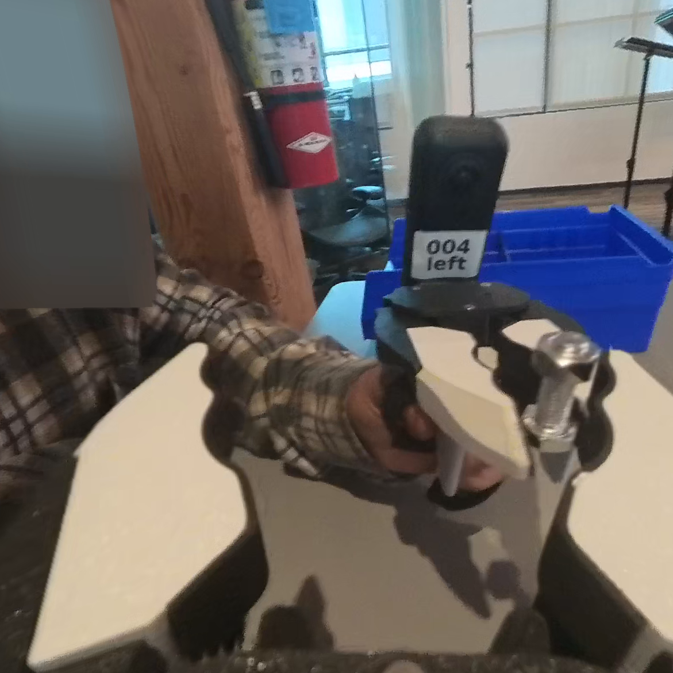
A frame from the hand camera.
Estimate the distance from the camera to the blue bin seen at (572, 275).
Around 39.1 cm
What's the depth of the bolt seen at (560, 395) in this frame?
Around 12.5 cm
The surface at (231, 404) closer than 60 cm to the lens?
Yep
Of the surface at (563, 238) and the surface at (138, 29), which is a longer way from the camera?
The surface at (138, 29)
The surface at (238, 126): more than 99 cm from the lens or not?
Nope
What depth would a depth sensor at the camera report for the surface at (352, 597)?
Around 25.0 cm
